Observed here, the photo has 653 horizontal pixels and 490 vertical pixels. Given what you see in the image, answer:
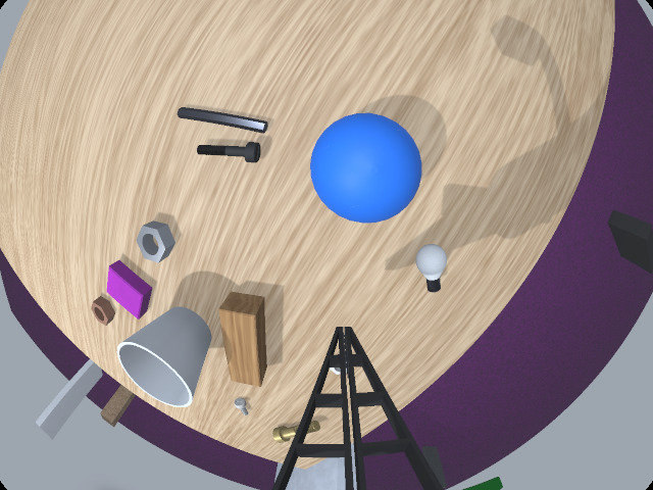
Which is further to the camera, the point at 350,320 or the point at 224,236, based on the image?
the point at 350,320

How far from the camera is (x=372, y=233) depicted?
0.631 ft

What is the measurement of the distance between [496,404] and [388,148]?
2.677m

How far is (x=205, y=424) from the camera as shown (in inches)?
12.22

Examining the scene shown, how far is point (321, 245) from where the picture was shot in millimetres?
197

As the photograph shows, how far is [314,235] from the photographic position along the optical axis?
19.5cm

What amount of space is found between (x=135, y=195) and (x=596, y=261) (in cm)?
248.4

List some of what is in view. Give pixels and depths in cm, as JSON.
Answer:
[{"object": "nut", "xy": [150, 244], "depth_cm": 19.6}, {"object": "bulb", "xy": [432, 264], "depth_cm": 17.3}, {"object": "cup", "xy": [174, 347], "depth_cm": 17.0}, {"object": "bolt", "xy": [248, 152], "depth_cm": 16.0}, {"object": "block", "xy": [244, 337], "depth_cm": 19.4}, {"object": "ball", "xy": [365, 167], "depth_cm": 11.3}]

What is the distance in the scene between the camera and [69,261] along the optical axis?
219mm

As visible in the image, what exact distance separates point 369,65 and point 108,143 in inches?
9.97

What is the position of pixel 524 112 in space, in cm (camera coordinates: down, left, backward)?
(-11.6, -17.4, -14.9)

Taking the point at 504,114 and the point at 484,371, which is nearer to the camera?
the point at 504,114

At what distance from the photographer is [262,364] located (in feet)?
0.728

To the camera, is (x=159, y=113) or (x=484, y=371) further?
(x=484, y=371)

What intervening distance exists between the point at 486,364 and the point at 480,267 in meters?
1.821

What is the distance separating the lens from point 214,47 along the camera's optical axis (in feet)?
0.473

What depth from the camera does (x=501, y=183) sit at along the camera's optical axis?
0.173 m

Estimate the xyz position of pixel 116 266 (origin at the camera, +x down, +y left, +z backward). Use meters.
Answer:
(0.023, 0.223, -0.201)
